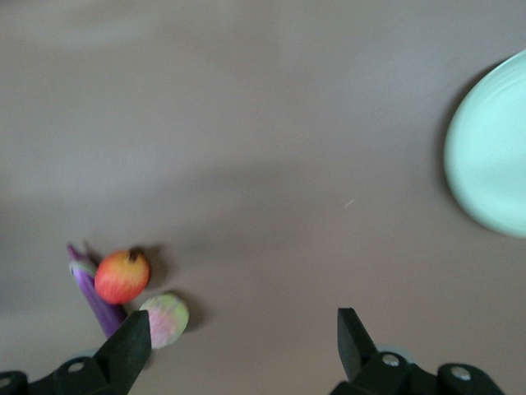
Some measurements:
Prompt: The slim purple eggplant located at (110, 316) is the target. Which way does the green plate located at (485, 154) have to move in the image to reach it, right or left?
a) left b) right
Response: a

Prompt: To line up sideways with the dull pinkish-yellow round fruit located at (123, 271), should the gripper move to the left or to the right?
a) right b) left
Response: b

Prompt: On screen, relative to the slim purple eggplant located at (110, 316), is the green plate located at (485, 154) up or down?
a) up b) down
Response: a

